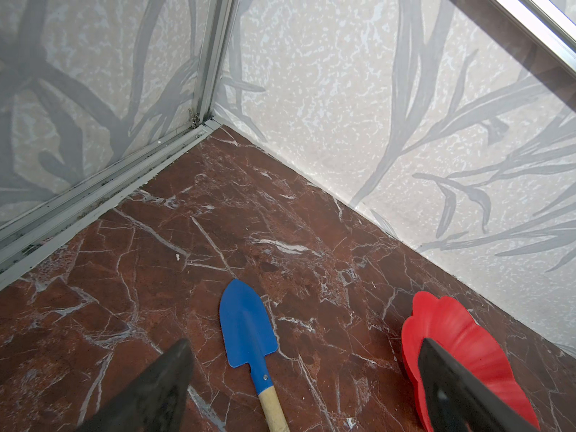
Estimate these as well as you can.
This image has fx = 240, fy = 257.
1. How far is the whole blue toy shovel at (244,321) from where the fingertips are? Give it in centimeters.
That's about 22.3 cm.
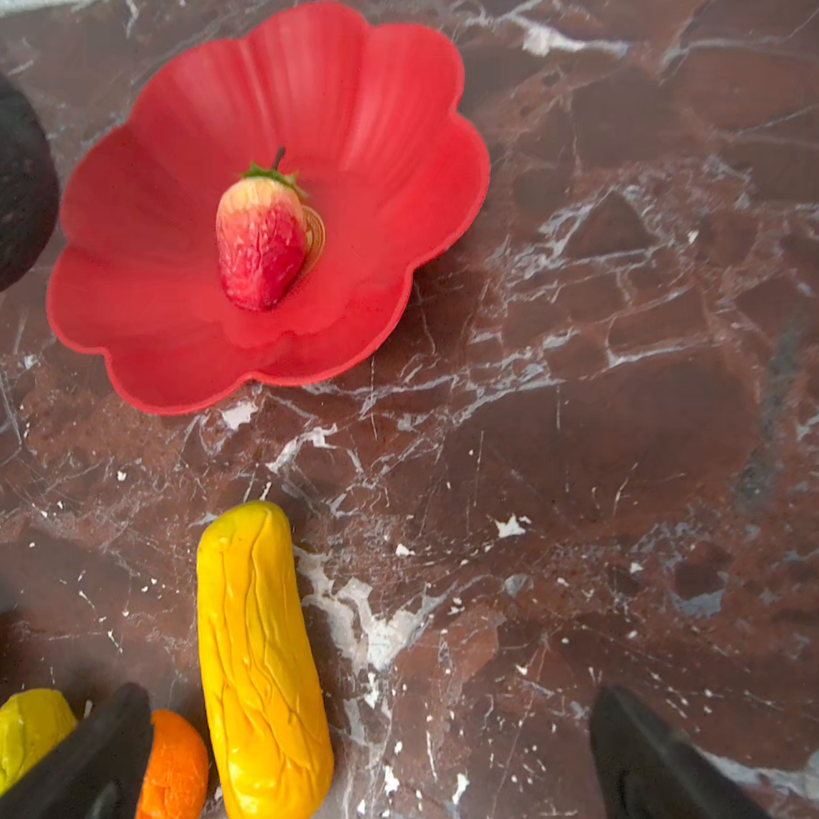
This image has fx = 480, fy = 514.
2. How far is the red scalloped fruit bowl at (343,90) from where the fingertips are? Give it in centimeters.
That's about 32.4 cm.
